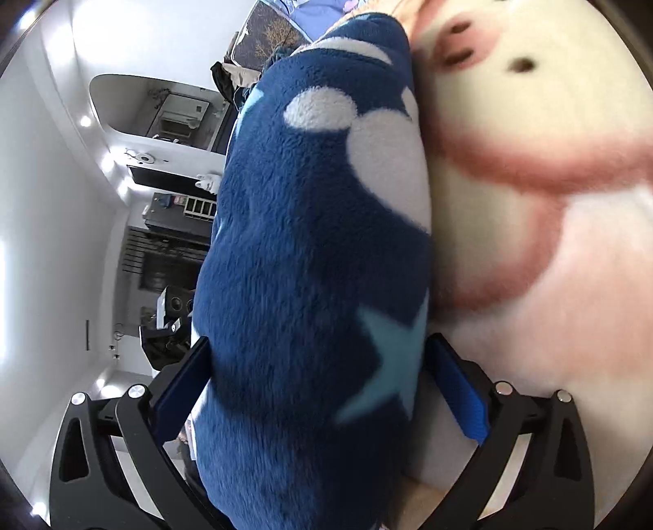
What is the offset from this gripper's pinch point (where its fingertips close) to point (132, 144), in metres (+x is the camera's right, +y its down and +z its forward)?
(-2.290, -1.496, 2.000)

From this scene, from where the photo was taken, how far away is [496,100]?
8.3 centimetres

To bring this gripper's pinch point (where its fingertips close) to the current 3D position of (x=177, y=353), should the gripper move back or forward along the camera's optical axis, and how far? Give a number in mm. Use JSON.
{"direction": "forward", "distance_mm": 52}

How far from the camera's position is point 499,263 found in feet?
0.271

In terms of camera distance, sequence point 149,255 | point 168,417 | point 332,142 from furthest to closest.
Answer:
point 149,255 → point 332,142 → point 168,417

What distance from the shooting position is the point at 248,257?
87 millimetres

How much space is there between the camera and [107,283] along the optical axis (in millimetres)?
3140

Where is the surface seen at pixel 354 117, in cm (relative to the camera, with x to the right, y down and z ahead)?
(1.3, -6.2, 9.1)

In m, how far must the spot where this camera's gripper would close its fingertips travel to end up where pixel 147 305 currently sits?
4.904

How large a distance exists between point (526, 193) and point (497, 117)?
0.044 meters

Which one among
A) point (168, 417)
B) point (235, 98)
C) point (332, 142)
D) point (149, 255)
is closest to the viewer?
point (168, 417)

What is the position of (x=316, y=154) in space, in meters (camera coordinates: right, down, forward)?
(-0.003, -0.041, 0.087)

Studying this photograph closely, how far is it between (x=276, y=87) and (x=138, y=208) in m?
4.903

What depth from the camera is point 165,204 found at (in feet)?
11.769

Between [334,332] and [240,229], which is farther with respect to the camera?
[240,229]

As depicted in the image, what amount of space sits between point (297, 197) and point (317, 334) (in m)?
0.046

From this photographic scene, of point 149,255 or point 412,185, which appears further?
point 149,255

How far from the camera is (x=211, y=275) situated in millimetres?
97

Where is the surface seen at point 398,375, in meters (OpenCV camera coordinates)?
(0.026, 0.038, 0.079)

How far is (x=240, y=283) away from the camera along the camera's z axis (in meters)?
0.086

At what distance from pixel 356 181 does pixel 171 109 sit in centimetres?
410.2

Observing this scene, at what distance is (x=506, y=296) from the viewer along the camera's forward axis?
7.7cm

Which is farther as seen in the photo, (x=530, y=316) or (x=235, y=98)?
(x=235, y=98)

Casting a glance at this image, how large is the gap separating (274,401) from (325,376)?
0.76 inches

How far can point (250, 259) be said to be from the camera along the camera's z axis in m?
0.087

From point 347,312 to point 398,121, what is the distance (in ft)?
0.282

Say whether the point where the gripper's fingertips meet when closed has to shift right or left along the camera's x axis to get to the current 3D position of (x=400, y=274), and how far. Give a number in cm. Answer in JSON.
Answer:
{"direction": "right", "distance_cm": 2.5}
